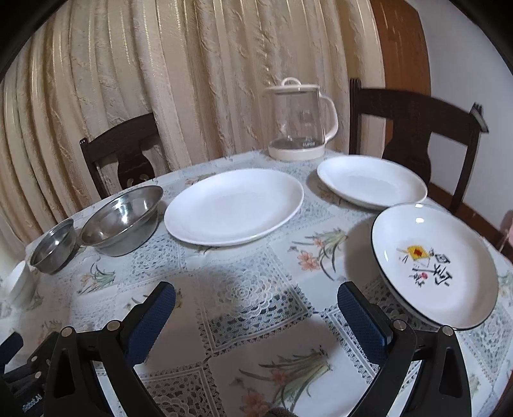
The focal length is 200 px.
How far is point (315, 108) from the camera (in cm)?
42.2
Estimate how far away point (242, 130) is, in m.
0.758
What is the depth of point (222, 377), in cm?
11.6
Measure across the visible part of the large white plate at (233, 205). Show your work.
True size ≈ 19.4 cm
Edges: (165, 226), (303, 189)
Apparent size = sqrt((303 - 165)^2 + (226 - 189)^2) = 143 px
